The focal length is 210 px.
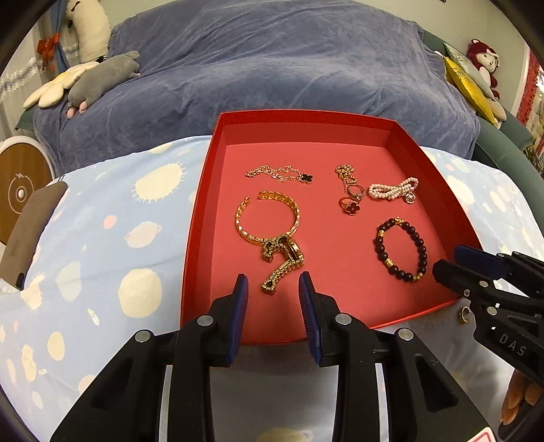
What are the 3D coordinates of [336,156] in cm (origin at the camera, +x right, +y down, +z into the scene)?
(8.2, -9.4, 25.4)

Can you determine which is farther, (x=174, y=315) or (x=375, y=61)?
(x=375, y=61)

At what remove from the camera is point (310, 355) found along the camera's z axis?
12.5 cm

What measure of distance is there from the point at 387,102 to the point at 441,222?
2.189 feet

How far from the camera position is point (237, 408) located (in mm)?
100

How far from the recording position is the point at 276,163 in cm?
24.2

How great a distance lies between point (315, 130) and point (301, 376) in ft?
0.89

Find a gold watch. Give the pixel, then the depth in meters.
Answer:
(279,248), 0.171 meters

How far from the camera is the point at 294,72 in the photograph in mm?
566

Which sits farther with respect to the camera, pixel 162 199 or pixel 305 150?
pixel 305 150

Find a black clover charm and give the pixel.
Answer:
(306, 178)

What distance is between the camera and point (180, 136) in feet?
2.11

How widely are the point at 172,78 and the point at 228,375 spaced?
0.89 metres

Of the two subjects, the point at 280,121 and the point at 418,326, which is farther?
the point at 280,121

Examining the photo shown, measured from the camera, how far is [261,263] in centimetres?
16.7

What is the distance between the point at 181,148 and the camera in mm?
265

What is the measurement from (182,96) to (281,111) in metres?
0.54

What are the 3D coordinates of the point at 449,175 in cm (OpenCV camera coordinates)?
(30.5, -9.2, 25.9)

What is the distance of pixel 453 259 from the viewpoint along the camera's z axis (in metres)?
0.16
